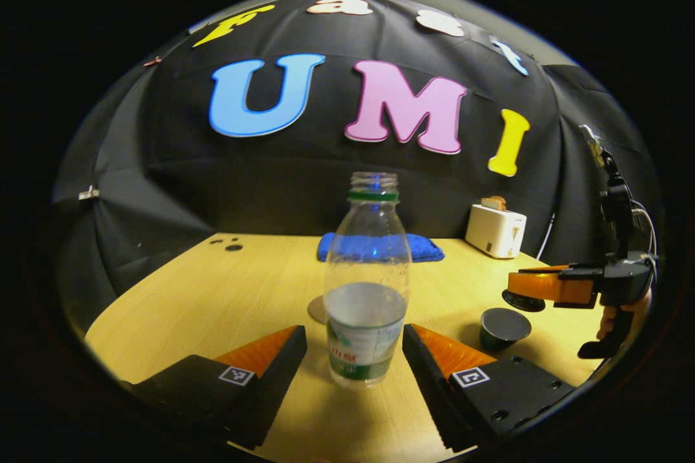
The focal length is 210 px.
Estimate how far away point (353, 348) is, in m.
0.128
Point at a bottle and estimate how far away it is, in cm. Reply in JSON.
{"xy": [366, 283], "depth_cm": 11.5}
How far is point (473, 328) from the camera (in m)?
0.243
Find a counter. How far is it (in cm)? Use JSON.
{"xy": [215, 296], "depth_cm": 27.4}
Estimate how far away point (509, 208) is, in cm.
62.4
